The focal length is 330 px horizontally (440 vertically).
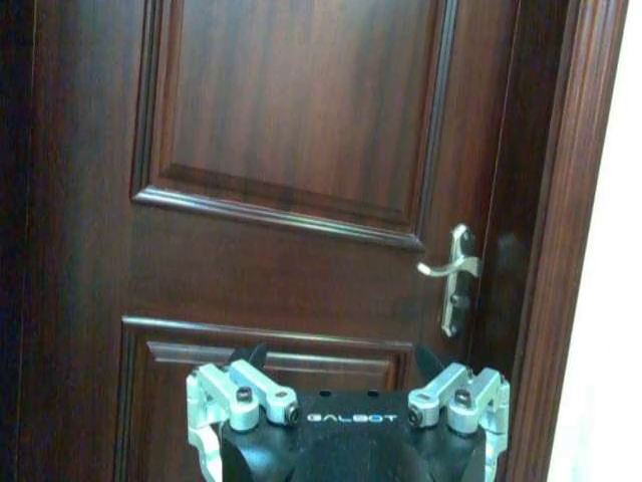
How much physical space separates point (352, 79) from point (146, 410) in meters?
0.475

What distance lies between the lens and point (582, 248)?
48.2 centimetres

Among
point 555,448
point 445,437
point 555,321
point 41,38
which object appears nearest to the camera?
point 445,437

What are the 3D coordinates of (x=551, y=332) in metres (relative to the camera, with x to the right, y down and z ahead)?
(0.341, 0.099, 0.487)

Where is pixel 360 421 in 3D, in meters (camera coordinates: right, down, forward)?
(0.016, 0.058, 0.143)

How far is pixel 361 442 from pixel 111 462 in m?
0.498

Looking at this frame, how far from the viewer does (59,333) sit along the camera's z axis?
1.415 ft

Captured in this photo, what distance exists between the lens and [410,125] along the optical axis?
1.731 ft

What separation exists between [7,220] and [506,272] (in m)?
0.682

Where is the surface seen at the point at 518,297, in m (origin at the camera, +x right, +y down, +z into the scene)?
(0.304, 0.062, 0.510)

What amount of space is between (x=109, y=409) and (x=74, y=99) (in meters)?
0.314

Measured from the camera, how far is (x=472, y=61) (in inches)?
21.30

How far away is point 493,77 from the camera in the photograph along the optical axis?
55.1cm

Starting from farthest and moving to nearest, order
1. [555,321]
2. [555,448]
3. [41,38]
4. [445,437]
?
[555,448] > [555,321] > [41,38] > [445,437]

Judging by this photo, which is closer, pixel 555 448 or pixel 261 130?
pixel 261 130

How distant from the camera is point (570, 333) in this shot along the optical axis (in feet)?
1.601

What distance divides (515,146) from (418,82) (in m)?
0.180

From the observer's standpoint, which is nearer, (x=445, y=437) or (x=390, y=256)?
(x=445, y=437)

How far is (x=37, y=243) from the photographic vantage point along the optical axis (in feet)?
1.343

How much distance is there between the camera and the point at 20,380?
16.40 inches

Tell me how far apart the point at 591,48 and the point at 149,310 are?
0.683 meters

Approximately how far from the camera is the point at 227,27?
44.7 cm

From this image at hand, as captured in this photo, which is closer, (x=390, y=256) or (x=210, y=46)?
(x=210, y=46)
